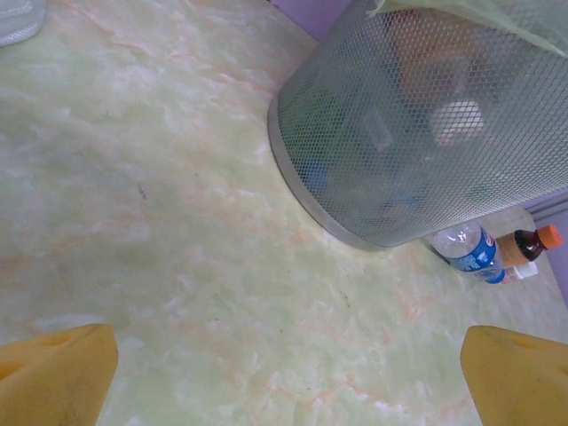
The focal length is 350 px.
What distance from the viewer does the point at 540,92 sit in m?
0.178

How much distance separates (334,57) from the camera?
261 mm

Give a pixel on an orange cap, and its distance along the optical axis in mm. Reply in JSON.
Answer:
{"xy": [550, 236], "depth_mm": 438}

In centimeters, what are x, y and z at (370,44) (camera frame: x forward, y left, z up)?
(23.0, -5.7, 11.1)

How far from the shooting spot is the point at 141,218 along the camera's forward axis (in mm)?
222

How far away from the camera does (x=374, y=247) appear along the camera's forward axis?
340mm

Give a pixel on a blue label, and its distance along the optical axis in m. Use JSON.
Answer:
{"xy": [480, 255], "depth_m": 0.402}

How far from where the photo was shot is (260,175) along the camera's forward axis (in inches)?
11.99

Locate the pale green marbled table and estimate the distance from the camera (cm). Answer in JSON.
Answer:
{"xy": [177, 222], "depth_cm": 23.6}

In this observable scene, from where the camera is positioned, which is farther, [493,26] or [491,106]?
[491,106]

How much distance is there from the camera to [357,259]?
33.7 centimetres

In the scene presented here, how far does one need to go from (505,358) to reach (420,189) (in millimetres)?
186

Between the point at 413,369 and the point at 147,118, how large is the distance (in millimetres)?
314

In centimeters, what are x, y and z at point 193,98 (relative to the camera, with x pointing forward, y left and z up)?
(29.4, 7.7, 9.7)

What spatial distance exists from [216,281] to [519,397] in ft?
0.621

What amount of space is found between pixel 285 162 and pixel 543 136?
0.183 metres

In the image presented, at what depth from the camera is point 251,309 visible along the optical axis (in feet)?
0.796

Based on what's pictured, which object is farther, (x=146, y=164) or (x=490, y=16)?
(x=146, y=164)

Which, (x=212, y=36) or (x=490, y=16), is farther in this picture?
(x=212, y=36)

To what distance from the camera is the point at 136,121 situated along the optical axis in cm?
24.9
